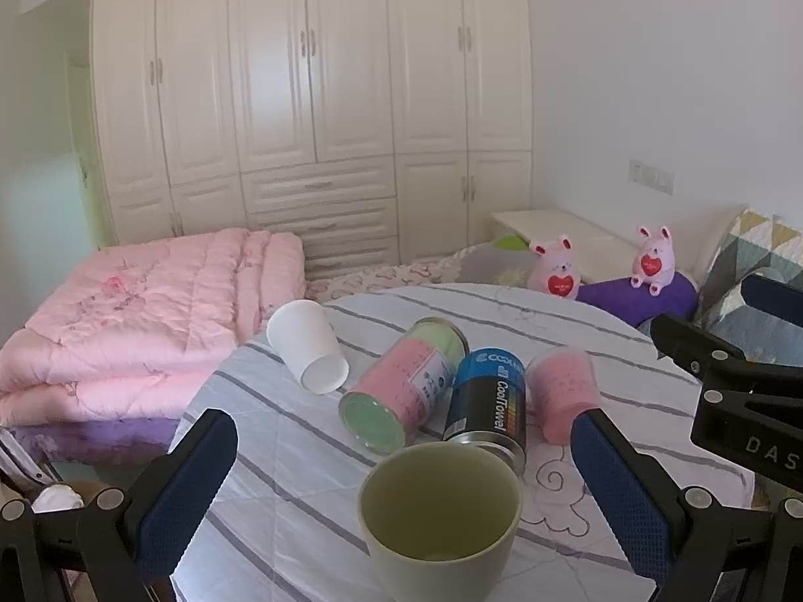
<question>With a barrier placed midway between the pale green cup near (440, 533) and the white paper cup near (308, 347), which side of it in the image, left or right, would the arm reach to grab the pale green cup near (440, 533)?</question>
<answer>right</answer>
<question>Which would a lidar pulse from the camera bounce back from later: the blue-black CoolTowel can near (485, 406) or the wardrobe near (313, 60)?</question>
<answer>the wardrobe</answer>
<question>From the camera's viewpoint, would 'go right of the pale green cup near (440, 533)' be a good hint for finding the wardrobe near (313, 60)?</question>
<answer>no</answer>
<question>Numbering them 1 and 2 from the left in this photo, which gets number 1, the blue-black CoolTowel can near (485, 406) or the wardrobe near (313, 60)?</question>
<answer>the wardrobe</answer>
<question>Would it be correct to say the wardrobe near (313, 60) sits farther from the lens than the blue-black CoolTowel can near (485, 406)?</question>
<answer>yes</answer>
